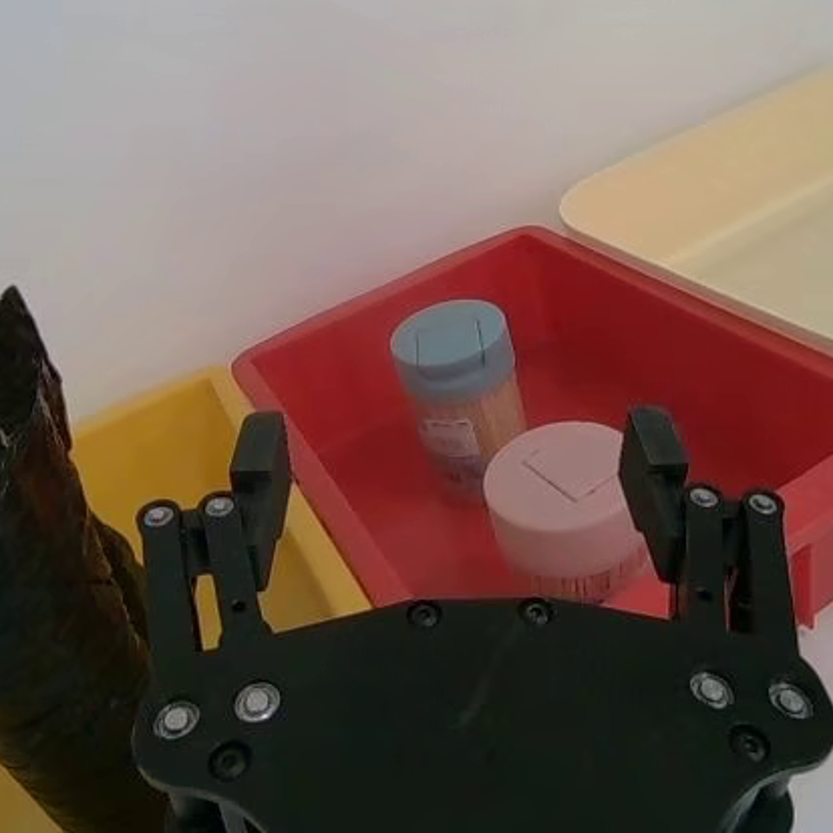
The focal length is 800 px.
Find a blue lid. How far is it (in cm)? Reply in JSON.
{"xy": [451, 349], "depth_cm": 32.2}
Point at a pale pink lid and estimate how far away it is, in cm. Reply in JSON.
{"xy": [558, 510], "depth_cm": 23.1}
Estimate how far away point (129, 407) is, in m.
0.367
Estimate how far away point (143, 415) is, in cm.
36.6
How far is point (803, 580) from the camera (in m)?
0.257
